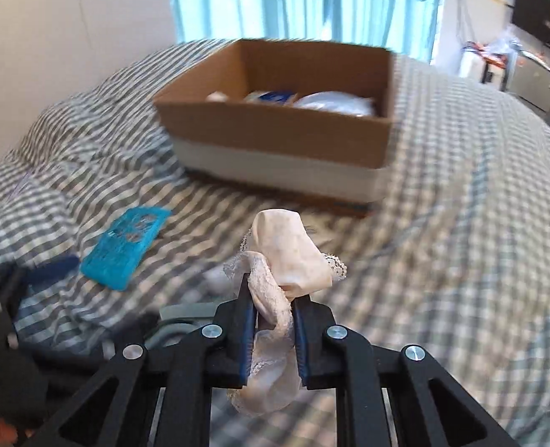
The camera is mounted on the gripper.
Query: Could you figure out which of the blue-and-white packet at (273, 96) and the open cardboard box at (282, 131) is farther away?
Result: The blue-and-white packet.
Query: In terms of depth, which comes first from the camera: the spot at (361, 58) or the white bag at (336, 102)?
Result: The white bag at (336, 102).
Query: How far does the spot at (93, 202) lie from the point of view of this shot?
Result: 24.8 cm.
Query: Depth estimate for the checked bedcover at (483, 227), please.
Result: 19.0 cm.
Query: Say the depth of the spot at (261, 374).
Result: 9.2 cm.
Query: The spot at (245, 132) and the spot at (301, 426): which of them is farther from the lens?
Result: The spot at (245, 132).
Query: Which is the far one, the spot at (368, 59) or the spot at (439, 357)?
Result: The spot at (368, 59).
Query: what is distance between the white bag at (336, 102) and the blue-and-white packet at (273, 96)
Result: 16.5 cm.
